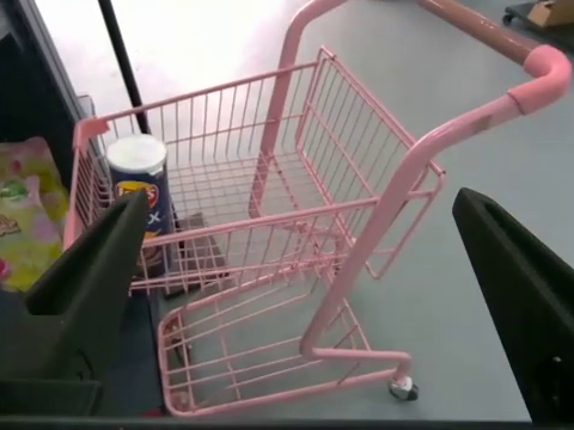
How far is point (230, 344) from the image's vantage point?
109.9 centimetres

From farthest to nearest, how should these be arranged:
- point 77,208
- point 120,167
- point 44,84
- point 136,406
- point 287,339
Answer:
point 287,339
point 136,406
point 44,84
point 77,208
point 120,167

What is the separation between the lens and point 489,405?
3.651 feet

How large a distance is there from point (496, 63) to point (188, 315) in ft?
8.072

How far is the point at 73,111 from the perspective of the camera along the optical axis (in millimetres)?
734

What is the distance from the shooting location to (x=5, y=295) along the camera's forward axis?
25.45 inches

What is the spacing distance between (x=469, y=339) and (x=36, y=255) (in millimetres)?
1203

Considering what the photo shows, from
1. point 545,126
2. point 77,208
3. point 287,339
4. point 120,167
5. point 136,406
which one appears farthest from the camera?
point 545,126

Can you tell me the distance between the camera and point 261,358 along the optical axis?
1.080 metres

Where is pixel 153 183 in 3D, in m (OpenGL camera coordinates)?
(-0.156, 0.036, -0.448)

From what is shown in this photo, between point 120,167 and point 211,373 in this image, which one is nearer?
point 120,167

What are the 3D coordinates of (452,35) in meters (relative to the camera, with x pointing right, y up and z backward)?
(1.136, 1.241, -2.754)

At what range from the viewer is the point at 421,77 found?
2.389 meters

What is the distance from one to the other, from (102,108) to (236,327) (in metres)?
1.527

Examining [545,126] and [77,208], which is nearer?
[77,208]

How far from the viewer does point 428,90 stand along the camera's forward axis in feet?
7.571

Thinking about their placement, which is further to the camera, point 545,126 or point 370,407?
point 545,126

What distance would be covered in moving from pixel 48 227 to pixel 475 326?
123.1 centimetres

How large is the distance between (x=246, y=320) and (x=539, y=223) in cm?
122.9

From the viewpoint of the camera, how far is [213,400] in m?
0.962

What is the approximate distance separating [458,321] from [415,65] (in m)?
1.772

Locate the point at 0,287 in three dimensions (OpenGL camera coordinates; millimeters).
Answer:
(-500, -127, -655)

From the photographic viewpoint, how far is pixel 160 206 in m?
0.483
